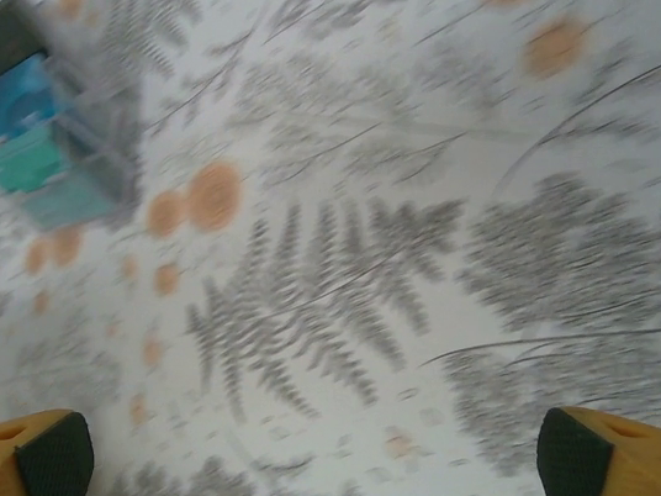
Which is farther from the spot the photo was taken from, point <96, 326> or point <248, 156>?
Point <96, 326>
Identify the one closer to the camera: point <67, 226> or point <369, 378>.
Point <369, 378>
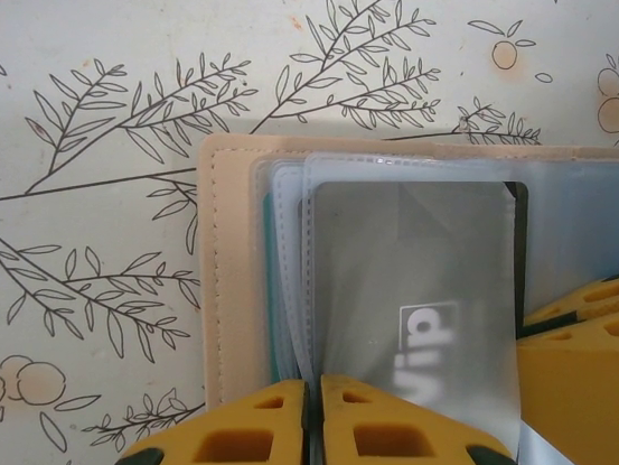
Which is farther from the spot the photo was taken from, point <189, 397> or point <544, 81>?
Point <544, 81>
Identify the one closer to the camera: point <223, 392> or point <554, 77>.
Point <223, 392>
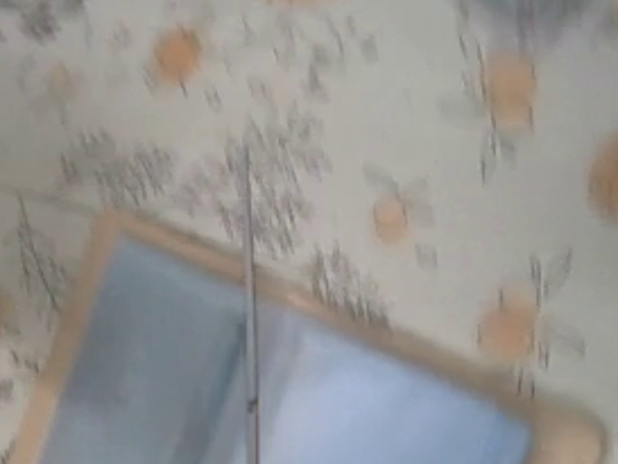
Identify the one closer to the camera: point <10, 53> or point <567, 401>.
Point <567, 401>
